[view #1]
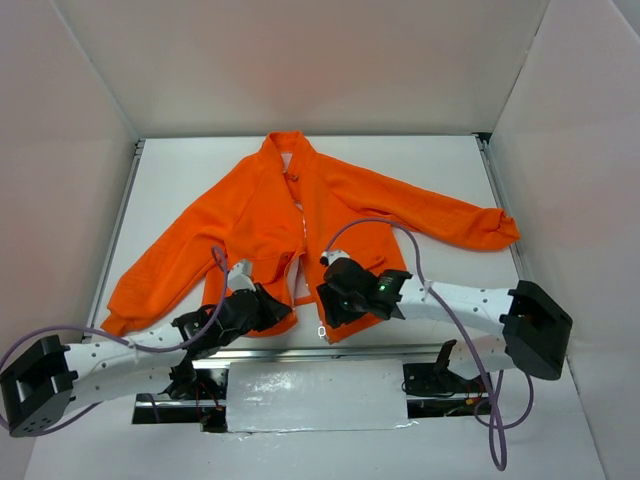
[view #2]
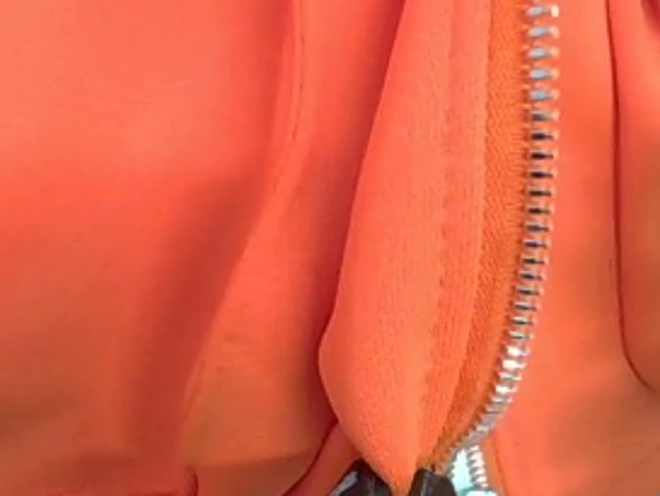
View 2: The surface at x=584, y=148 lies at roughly 25cm from the camera.
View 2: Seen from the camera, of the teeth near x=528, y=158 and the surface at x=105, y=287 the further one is the surface at x=105, y=287.
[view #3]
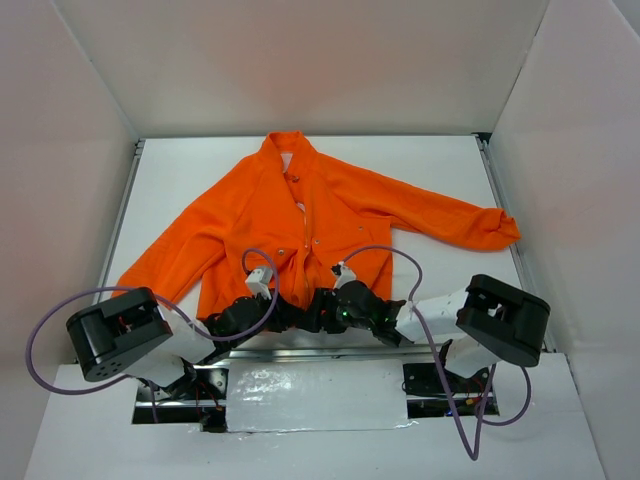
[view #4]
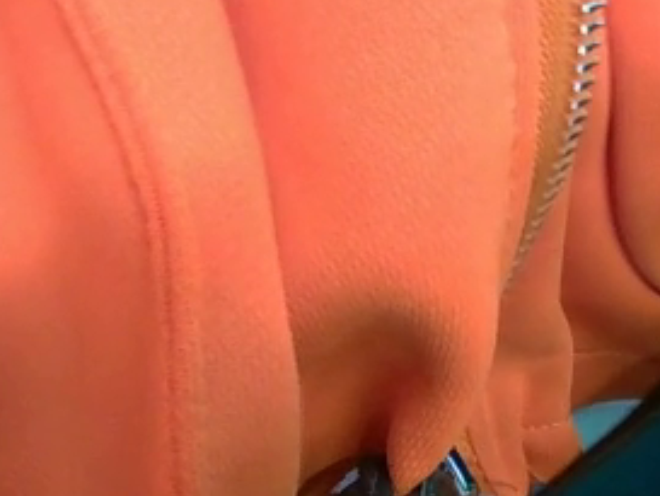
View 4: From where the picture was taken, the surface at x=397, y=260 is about 12cm away.
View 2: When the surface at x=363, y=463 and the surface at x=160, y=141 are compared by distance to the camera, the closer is the surface at x=363, y=463.
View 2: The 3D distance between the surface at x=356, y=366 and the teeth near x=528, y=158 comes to 4cm.
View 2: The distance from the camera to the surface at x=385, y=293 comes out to 14cm.
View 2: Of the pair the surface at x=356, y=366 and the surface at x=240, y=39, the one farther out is the surface at x=240, y=39.
